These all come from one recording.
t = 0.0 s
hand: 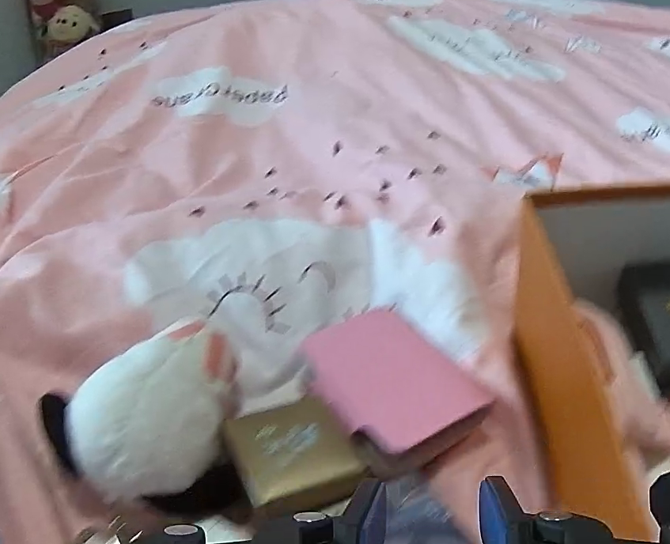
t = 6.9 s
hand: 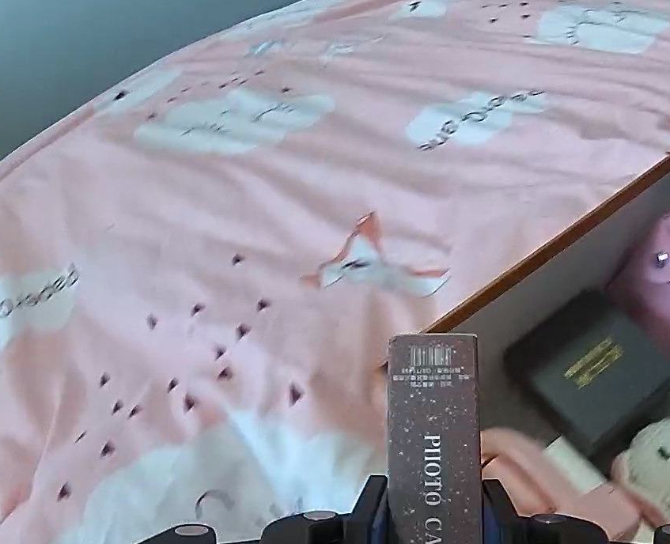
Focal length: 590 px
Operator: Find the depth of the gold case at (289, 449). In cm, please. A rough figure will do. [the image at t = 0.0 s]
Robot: 29
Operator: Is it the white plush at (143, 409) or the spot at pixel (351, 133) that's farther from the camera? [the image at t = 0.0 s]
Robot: spot at pixel (351, 133)
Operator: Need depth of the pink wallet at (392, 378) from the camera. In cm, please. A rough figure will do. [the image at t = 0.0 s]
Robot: 33
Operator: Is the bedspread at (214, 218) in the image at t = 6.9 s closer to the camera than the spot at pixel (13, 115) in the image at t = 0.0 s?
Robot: yes
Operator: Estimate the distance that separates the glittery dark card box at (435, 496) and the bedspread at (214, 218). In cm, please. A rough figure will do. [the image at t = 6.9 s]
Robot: 49
